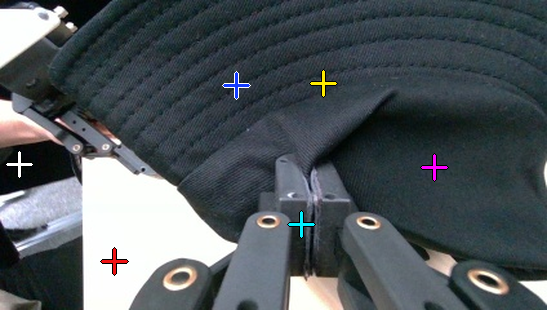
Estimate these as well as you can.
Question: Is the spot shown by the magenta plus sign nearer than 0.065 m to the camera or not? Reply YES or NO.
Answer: NO

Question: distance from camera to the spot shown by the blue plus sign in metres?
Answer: 0.106

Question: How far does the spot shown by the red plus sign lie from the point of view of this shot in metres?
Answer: 0.290

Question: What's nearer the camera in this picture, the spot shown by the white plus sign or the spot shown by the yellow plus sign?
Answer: spot shown by the yellow plus sign

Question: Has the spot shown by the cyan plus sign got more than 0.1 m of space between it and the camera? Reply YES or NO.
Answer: NO

